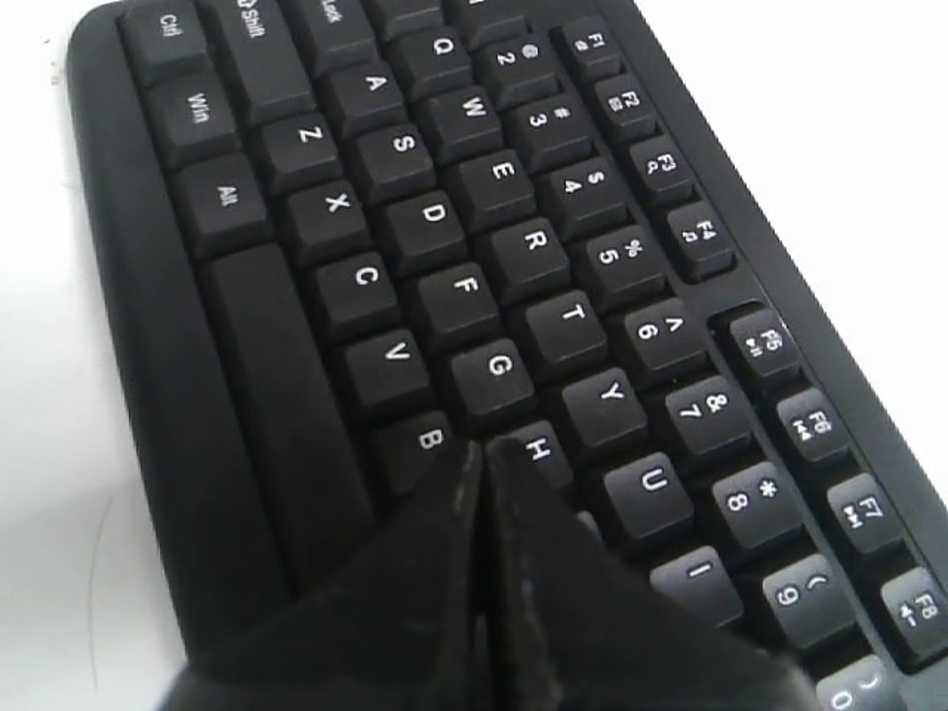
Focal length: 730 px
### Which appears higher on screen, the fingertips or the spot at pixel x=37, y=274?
The spot at pixel x=37, y=274.

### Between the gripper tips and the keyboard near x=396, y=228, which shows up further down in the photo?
The gripper tips.

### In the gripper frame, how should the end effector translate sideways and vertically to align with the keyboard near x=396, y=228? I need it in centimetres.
Left 2 centimetres / up 4 centimetres.

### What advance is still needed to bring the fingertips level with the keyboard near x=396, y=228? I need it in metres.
0.06 metres.

